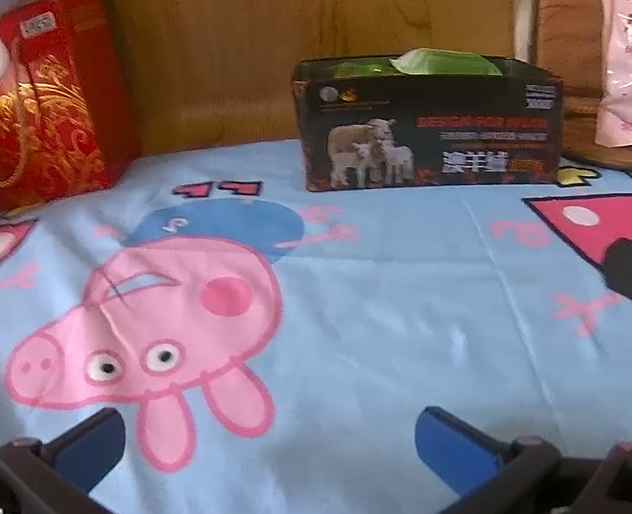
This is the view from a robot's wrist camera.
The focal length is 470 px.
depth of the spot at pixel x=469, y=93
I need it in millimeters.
298
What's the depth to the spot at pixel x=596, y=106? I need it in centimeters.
41.7
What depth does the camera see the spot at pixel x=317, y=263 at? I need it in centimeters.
26.2
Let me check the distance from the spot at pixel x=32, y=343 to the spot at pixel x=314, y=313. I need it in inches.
6.4
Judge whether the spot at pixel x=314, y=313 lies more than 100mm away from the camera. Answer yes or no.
Yes
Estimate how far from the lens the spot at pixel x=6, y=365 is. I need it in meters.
0.212
